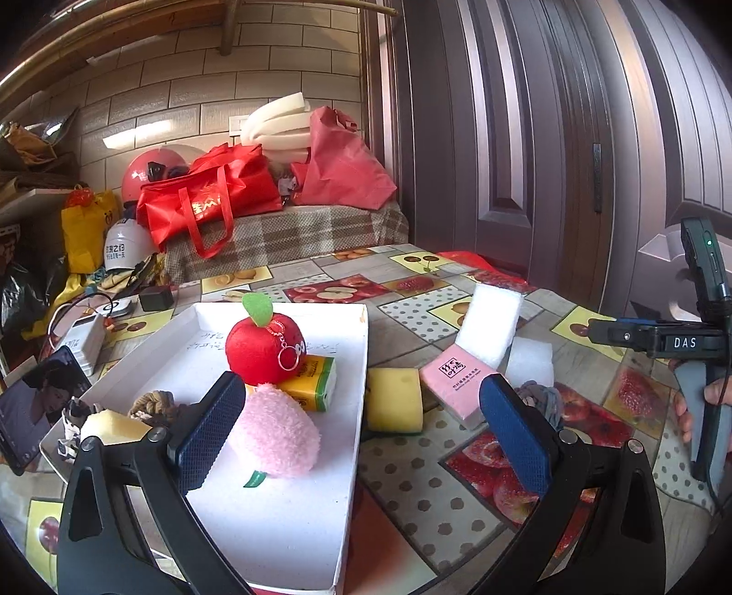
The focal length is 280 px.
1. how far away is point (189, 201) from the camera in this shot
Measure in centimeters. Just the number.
60.0
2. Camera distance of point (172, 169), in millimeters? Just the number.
649
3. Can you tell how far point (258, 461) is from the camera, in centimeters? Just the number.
14.0
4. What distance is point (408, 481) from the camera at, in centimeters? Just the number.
16.1
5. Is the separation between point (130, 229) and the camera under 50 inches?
Yes
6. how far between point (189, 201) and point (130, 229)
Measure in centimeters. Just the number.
25.8
